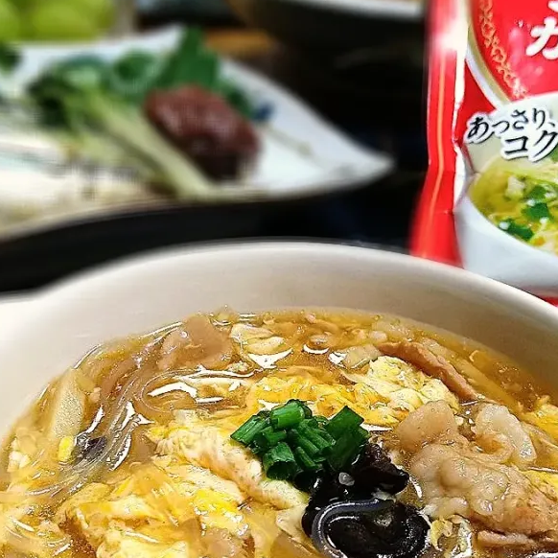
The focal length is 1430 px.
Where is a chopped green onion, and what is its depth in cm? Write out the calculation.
Location: (302, 441)
Endpoints: (235, 440), (367, 440)
Size in pixels = 367 - 235 = 132 px
Actual size ≈ 2.4 cm
Depth = focal length * actual size / size in pixels = 1430 * 2.4 / 132 = 26.0 cm
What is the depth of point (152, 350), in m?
0.28
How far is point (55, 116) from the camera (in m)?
0.53
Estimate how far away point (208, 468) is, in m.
0.27
